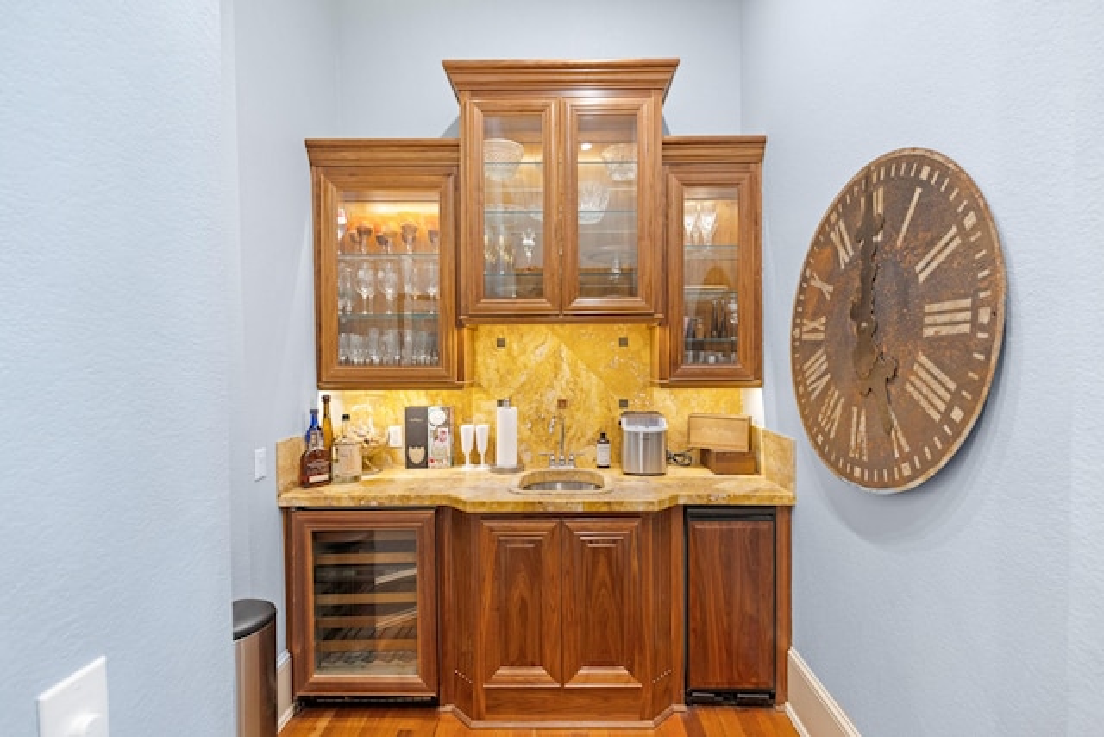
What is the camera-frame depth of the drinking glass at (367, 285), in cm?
282.6
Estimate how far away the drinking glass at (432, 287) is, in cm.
282.0
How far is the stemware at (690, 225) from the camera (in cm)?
277.0
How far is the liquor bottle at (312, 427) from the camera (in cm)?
263.9
